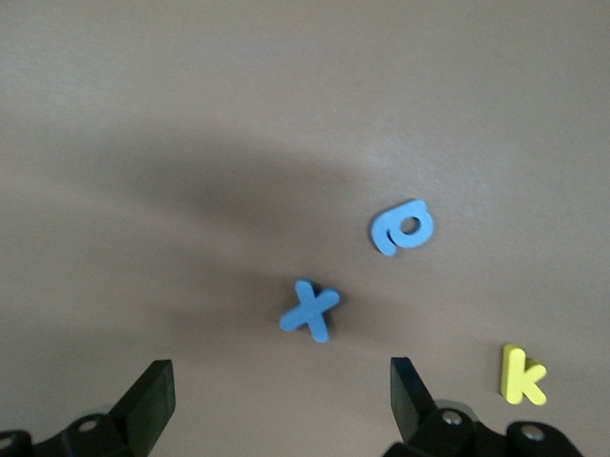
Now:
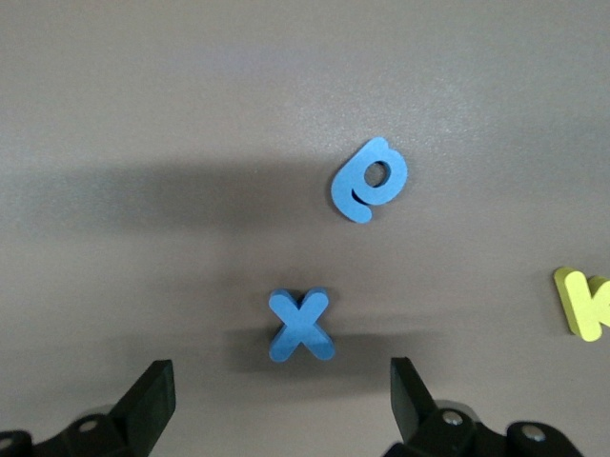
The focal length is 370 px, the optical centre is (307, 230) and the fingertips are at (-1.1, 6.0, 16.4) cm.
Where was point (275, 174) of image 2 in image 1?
[336, 196]
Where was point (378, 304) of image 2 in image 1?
[372, 317]
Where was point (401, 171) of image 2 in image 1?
[427, 231]
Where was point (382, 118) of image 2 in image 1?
[429, 188]
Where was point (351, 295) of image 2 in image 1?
[355, 303]
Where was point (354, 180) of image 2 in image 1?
[392, 223]
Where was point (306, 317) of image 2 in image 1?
[318, 305]
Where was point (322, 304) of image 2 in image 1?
[333, 301]
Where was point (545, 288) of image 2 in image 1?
[494, 353]
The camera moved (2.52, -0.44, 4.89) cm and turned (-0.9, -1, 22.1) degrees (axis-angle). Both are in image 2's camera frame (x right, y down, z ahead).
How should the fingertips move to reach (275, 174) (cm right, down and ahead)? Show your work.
Match in image 1: (336, 196)
Lens distortion: small
Without the rotation = (336, 196) rotated by (0.9, 1, -22.1) degrees = (326, 181)
Disparity in x = 326 − 275 = 51 px
Pixels from centre = 326 − 307 = 19 px
Depth = (focal length × move right − pixels from centre × move ahead) ÷ disparity = (370 × 2.52 − 19 × 4.89) ÷ 51 = (932.4 − 92.91) ÷ 51 = 839.49 ÷ 51 = 16.5 cm
Right of the camera = (x − centre x) × depth ÷ focal length = (275 − 307) × 16.5 ÷ 370 = -1.4 cm
Down from the camera = (y − centre y) × depth ÷ focal length = (174 − 230) × 16.5 ÷ 370 = -2.5 cm
From the fingertips = (right, down, depth) − fingertips = (-1.4, -2.5, 16.5) − (-1.1, 6.0, 16.4) = (-0.3, -8.5, 0.1) cm
Would the fingertips close on that exact spot? no
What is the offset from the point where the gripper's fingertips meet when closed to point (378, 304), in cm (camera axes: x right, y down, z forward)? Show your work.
Match in image 1: (372, 317)
Lens distortion: small
Without the rotation = (372, 317) rotated by (0.9, 1, -22.1) degrees = (405, 279)
Disparity in x = 405 − 378 = 27 px
Pixels from centre = 405 − 307 = 98 px
Depth = (focal length × move right − pixels from centre × move ahead) ÷ disparity = (370 × 2.52 − 98 × 4.89) ÷ 27 = (932.4 − 479.22) ÷ 27 = 453.18 ÷ 27 = 16.8 cm
Right of the camera = (x − centre x) × depth ÷ focal length = (378 − 307) × 16.8 ÷ 370 = 3.2 cm
Down from the camera = (y − centre y) × depth ÷ focal length = (304 − 230) × 16.8 ÷ 370 = 3.4 cm
From the fingertips = (right, down, depth) − fingertips = (3.2, 3.4, 16.8) − (-1.1, 6.0, 16.4) = (4.3, -2.6, 0.4) cm
Would the fingertips close on that exact spot? no
